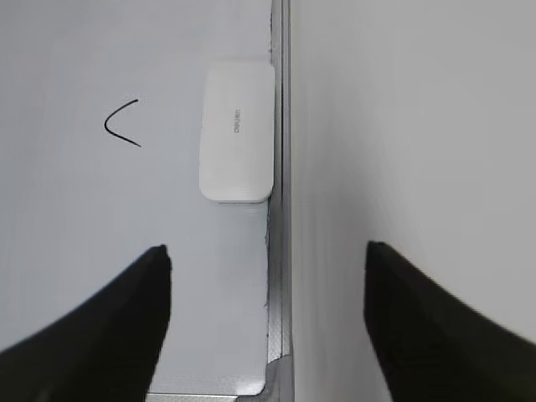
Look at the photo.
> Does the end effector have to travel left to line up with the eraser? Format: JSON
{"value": true}
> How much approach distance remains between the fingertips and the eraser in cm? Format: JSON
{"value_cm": 23.9}
